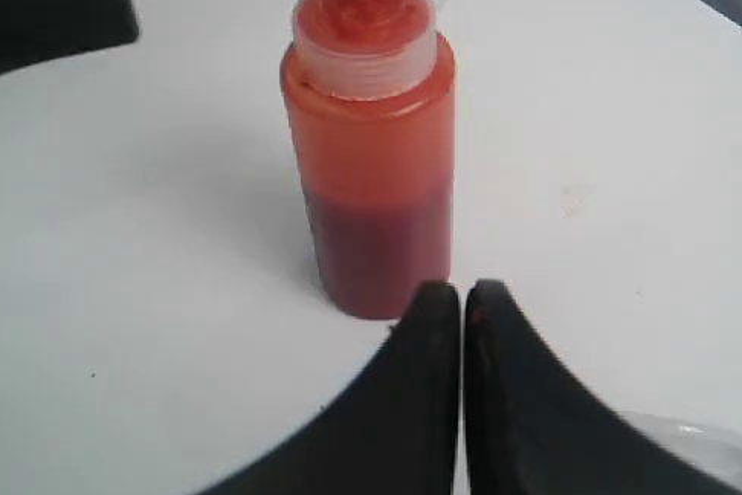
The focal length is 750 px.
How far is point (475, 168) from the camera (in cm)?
48.5
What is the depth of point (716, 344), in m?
0.40
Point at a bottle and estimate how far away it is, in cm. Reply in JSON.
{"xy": [367, 67], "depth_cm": 26.7}
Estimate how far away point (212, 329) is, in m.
0.41
